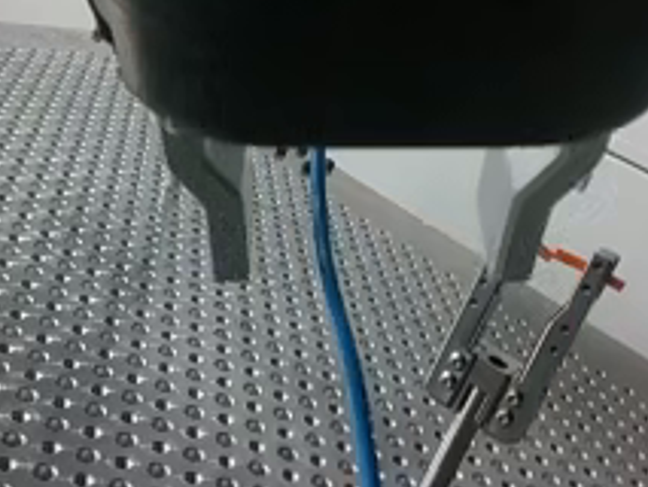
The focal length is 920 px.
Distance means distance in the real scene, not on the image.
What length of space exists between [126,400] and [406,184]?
0.906 metres

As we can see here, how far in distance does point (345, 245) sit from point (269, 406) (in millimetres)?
222

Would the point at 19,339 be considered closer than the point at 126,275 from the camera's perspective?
Yes

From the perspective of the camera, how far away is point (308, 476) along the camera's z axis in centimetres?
39.8

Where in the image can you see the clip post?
[512,351]

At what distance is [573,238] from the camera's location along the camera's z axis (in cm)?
113.9

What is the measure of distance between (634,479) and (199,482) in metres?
0.248

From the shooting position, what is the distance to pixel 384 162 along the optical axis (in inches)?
50.77

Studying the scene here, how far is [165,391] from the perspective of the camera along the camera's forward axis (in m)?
0.417

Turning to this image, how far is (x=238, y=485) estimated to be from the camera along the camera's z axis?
377 millimetres

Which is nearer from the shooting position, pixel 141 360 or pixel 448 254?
pixel 141 360

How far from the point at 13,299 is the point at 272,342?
0.133 m

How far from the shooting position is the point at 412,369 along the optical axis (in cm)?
51.7

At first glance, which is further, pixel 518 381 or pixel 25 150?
pixel 25 150

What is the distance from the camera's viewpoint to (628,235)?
3.606ft

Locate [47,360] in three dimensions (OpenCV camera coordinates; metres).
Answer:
(-0.122, 0.051, 0.404)

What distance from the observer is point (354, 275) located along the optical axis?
59.9 centimetres

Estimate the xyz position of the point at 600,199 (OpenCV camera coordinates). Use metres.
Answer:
(0.330, -0.053, 1.114)

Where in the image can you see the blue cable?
(339, 324)
